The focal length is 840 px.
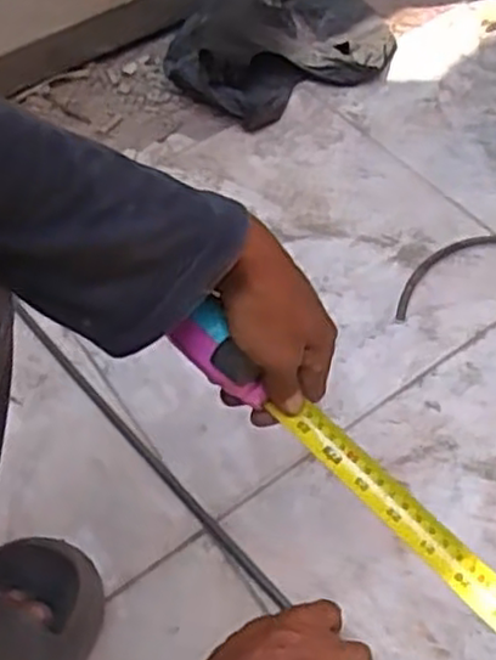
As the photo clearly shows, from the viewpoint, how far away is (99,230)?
406 millimetres

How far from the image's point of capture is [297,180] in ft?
3.023

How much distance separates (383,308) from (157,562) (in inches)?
12.17

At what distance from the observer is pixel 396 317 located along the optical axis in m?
0.794

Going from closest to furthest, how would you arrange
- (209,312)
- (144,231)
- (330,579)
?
(144,231), (209,312), (330,579)

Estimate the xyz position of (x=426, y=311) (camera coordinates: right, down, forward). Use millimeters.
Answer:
(168, -19, 790)

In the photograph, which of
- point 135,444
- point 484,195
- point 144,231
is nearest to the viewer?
point 144,231

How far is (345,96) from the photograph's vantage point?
3.280 ft

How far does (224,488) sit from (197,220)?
0.343 metres

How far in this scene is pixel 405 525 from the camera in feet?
1.607

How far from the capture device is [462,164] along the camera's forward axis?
0.903m

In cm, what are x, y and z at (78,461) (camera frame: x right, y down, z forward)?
(-14.7, 11.2, 75.0)

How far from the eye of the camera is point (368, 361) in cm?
76.6

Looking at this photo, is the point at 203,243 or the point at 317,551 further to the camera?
the point at 317,551

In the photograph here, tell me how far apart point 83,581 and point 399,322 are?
0.357 meters

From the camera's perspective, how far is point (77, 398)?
2.585 feet

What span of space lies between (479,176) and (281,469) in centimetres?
39.4

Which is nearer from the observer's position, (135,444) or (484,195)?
(135,444)

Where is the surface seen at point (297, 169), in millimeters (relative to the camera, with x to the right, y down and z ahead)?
(56, -182, 933)

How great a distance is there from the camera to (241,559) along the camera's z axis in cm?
67.8

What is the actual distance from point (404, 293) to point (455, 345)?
72 millimetres

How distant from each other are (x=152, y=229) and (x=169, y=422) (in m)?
0.368

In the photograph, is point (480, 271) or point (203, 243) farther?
point (480, 271)
